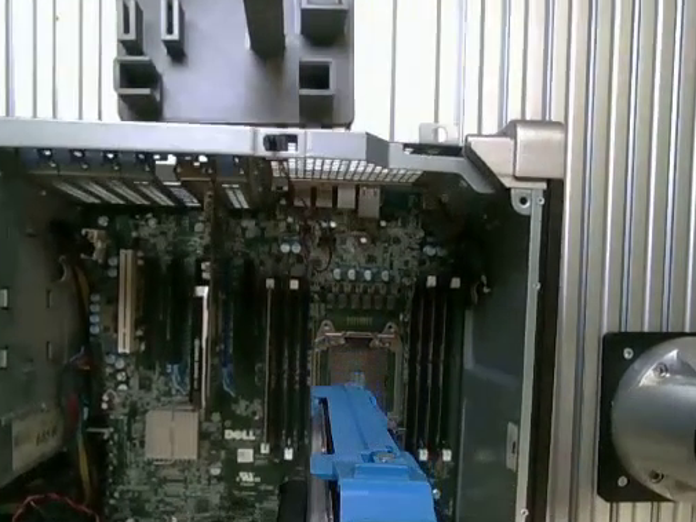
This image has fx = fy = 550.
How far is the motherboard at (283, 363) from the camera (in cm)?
47.7
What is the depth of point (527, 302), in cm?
33.4
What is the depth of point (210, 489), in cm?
48.0
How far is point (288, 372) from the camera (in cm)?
47.3
